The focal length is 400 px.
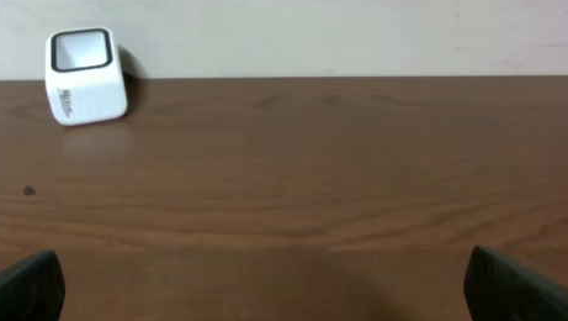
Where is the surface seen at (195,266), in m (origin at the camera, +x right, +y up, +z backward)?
(-0.068, -0.080, -0.306)

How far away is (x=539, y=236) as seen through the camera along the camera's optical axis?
1.124 feet

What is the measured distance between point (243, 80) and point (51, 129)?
0.269m

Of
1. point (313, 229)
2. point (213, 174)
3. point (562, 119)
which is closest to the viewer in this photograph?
point (313, 229)

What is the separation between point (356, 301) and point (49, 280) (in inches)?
9.22

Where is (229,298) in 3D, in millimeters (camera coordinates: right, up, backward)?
(-39, -96, -283)

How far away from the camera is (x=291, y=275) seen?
0.301 m

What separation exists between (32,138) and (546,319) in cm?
51.4

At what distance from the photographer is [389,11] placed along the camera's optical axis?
1.856 ft

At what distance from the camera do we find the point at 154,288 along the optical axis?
28.8 centimetres

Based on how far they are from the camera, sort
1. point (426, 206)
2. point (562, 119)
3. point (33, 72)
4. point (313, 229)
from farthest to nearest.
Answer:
1. point (33, 72)
2. point (562, 119)
3. point (426, 206)
4. point (313, 229)

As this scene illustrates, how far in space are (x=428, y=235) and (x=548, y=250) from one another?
9.1 centimetres

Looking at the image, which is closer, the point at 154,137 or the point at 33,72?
the point at 154,137

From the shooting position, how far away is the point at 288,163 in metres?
0.419

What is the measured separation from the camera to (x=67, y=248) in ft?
1.033

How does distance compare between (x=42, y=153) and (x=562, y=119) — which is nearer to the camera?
(x=42, y=153)

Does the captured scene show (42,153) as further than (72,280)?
Yes

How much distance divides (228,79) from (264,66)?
5.8cm

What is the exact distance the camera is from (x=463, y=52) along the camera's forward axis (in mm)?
606

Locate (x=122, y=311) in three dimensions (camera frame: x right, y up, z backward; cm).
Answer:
(-11.1, -10.3, -27.1)

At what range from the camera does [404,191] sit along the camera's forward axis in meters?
0.385

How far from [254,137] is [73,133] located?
218 millimetres

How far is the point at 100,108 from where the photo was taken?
473 millimetres
